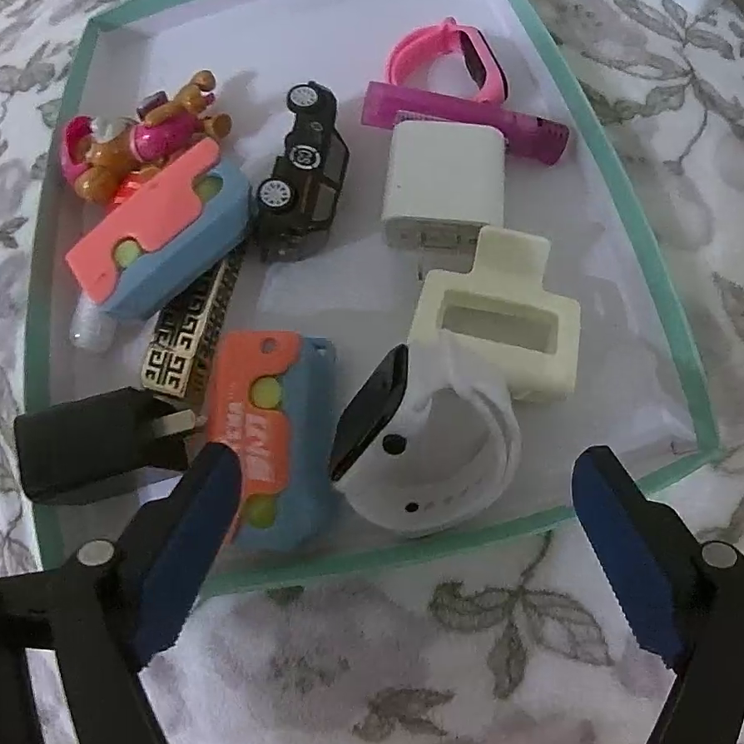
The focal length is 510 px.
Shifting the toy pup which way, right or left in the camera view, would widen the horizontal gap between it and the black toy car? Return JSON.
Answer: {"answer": "left"}
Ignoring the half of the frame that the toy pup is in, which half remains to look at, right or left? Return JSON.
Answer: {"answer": "right"}
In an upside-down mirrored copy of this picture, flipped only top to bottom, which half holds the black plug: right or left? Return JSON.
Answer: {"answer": "left"}
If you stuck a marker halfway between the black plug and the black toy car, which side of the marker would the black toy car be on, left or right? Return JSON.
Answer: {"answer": "right"}
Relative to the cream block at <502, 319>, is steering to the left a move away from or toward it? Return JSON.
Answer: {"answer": "away from"}
